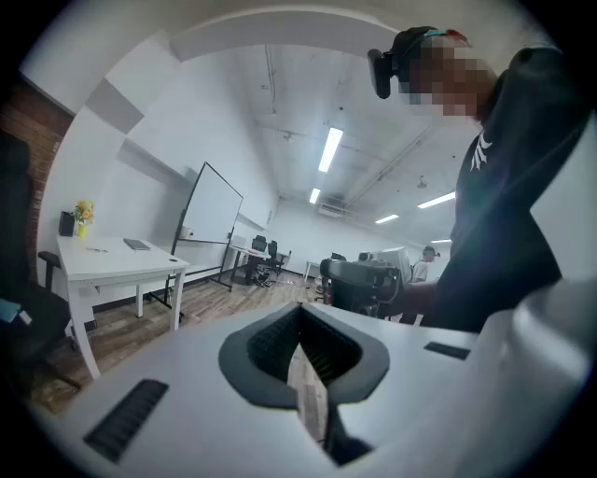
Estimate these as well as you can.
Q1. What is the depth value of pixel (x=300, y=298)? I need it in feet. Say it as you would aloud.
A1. eight feet

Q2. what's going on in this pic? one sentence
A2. A wide-angle camera looks past a dark gripper-like part into a white-walled room with desks, office chairs and a rolling board, while someone in a black top stands close by on the right.

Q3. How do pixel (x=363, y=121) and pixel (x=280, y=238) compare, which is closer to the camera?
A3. pixel (x=363, y=121)

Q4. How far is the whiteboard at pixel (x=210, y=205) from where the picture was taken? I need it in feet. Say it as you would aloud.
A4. four feet

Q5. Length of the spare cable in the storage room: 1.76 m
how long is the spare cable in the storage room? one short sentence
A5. The spare cable in the storage room is 1.76 m long.

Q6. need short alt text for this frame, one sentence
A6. Fisheye view of a bright office with a person in dark clothing and head-worn gear standing on the right.

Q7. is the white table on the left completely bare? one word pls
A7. No

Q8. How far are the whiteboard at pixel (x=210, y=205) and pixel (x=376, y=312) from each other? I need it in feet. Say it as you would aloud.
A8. five feet

